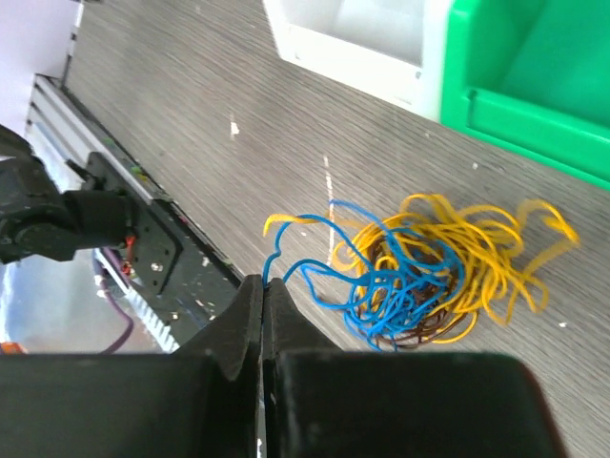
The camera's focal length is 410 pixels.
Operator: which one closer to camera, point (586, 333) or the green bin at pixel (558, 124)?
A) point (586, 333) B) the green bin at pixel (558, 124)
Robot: B) the green bin at pixel (558, 124)
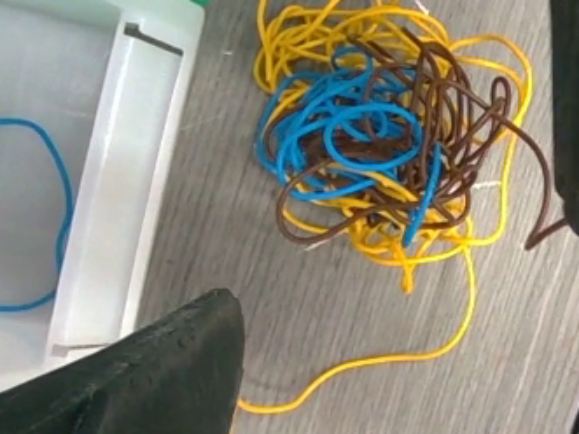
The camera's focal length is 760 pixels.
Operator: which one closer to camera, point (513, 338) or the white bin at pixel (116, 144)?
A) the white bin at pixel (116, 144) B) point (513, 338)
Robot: A) the white bin at pixel (116, 144)
